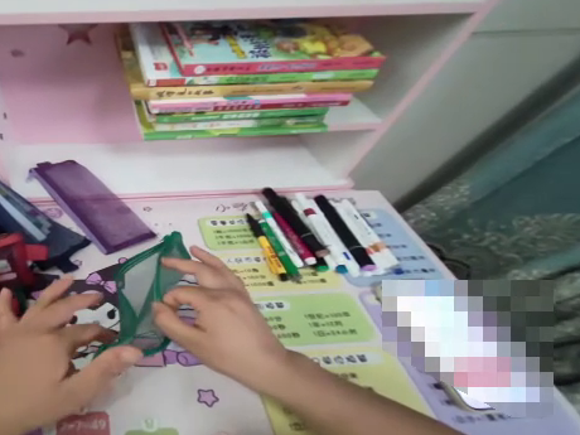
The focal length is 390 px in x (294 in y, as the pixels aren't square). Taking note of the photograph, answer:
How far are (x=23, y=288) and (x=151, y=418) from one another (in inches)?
7.89

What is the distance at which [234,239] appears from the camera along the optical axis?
1.714 feet

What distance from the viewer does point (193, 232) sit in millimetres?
510

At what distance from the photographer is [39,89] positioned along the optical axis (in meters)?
0.460

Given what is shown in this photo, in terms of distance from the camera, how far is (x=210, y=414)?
35.7cm

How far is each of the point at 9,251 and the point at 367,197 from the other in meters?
0.499

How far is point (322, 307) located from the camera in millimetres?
493

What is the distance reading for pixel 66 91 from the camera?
48.0cm

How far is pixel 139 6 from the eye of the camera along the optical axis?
392 mm

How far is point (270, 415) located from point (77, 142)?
0.520m

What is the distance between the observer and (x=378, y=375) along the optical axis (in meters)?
0.456

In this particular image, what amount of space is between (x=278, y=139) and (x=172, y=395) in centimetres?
51.8

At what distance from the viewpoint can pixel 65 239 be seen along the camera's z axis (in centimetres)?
42.4

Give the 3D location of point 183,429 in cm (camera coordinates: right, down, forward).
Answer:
(-8.4, 24.6, 33.5)

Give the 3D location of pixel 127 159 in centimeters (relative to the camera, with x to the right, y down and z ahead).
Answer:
(-22.6, -11.9, 56.0)

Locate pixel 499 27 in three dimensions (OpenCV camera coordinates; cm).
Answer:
(35.5, -47.6, 100.3)
